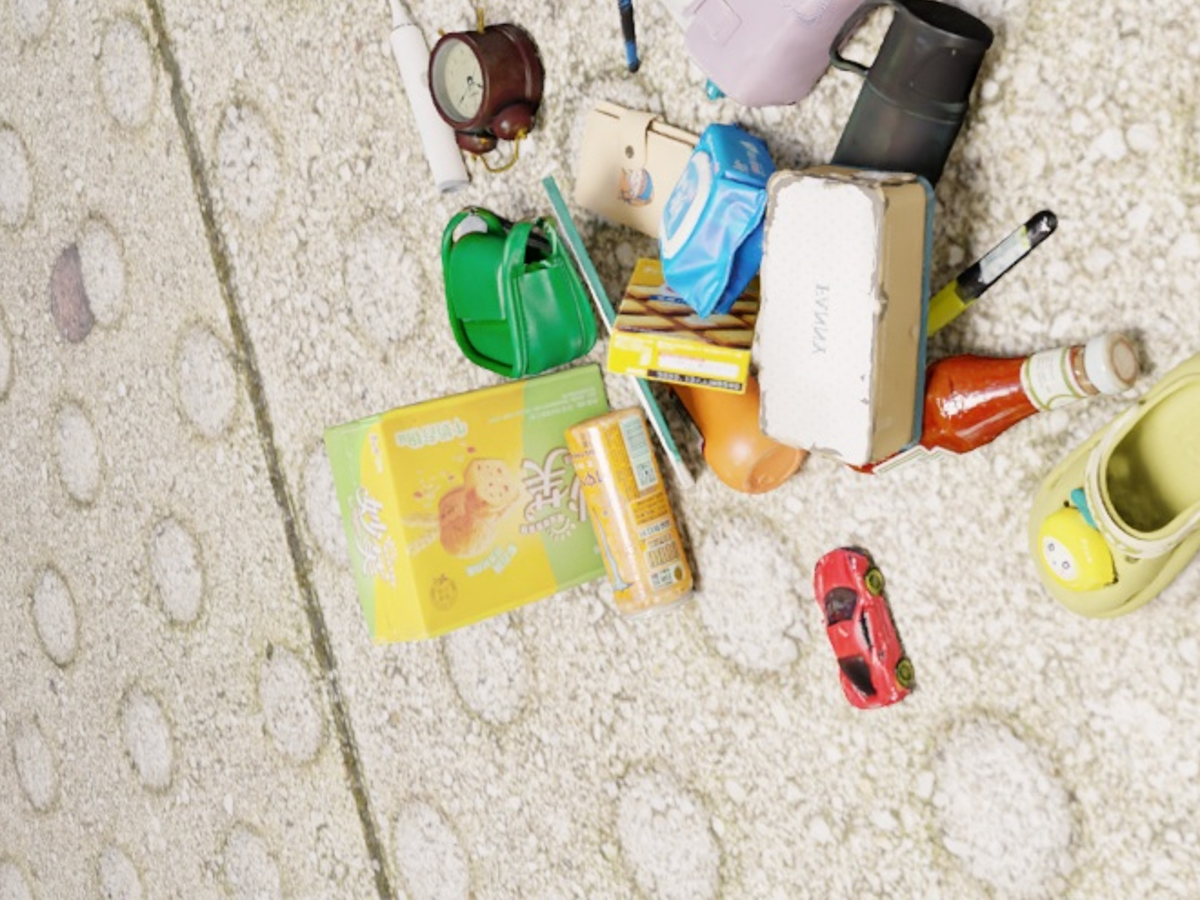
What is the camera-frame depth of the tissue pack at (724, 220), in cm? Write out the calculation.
Edge pixels: (729, 123), (698, 315)
Physical size parallel to the image plane ≈ 12.5 cm
Apparent size = √((729 - 698)² + (315 - 123)²) = 194 px
Focal length ≈ 1670 px
Distance from the camera = focal length × physical size / apparent size = 1670 × 12.5 / 194 = 107.6 cm
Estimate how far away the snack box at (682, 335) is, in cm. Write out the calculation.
Edge pixels: (616, 309), (754, 334)
Physical size parallel to the image plane ≈ 9.0 cm
Apparent size = √((754 - 616)² + (334 - 309)²) = 140 px
Distance from the camera = focal length × physical size / apparent size = 1670 × 9.0 / 140 = 107.4 cm
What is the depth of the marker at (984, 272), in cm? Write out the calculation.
Edge pixels: (927, 322), (1052, 211)
Physical size parallel to the image plane ≈ 10.1 cm
Apparent size = √((1052 - 927)² + (322 - 211)²) = 167 px
Distance from the camera = focal length × physical size / apparent size = 1670 × 10.1 / 167 = 101.0 cm
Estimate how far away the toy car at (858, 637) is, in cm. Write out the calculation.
Edge pixels: (835, 548), (886, 706)
Physical size parallel to the image plane ≈ 10.9 cm
Apparent size = √((886 - 835)² + (706 - 548)²) = 166 px
Distance from the camera = focal length × physical size / apparent size = 1670 × 10.9 / 166 = 109.7 cm
